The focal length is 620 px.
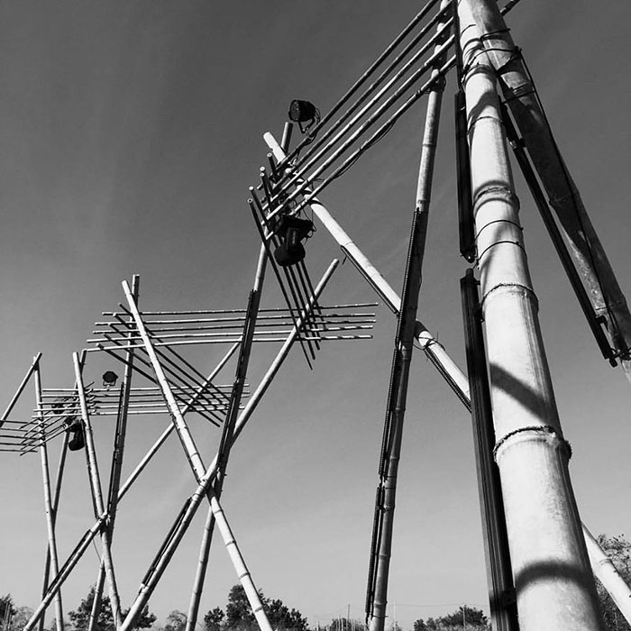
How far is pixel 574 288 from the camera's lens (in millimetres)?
3617

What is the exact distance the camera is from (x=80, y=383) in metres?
11.3

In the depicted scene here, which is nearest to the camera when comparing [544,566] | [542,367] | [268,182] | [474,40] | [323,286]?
[544,566]

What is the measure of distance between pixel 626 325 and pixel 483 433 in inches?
53.6

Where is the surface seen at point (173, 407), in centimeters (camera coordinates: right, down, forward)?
(-175, 114, 757)

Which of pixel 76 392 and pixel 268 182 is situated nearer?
pixel 268 182

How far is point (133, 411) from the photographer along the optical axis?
1127cm

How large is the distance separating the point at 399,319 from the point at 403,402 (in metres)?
0.60

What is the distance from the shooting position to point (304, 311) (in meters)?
8.03

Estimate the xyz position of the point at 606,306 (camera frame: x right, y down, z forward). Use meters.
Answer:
(1.63, -0.05, 3.44)

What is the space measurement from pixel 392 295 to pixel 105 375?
853cm

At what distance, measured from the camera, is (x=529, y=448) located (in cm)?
202

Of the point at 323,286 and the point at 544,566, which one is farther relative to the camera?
the point at 323,286

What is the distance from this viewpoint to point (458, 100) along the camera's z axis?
369cm

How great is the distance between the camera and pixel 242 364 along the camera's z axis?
23.7 ft

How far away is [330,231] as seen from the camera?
5.80 metres

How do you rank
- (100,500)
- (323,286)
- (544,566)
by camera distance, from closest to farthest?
(544,566)
(323,286)
(100,500)

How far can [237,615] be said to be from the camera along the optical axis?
159ft

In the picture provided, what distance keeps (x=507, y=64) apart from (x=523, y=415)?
6.47ft

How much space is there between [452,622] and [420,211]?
4430 cm

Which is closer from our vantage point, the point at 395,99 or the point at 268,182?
the point at 395,99

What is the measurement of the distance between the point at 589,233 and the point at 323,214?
115 inches

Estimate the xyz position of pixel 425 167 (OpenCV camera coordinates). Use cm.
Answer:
(82, -112, 463)
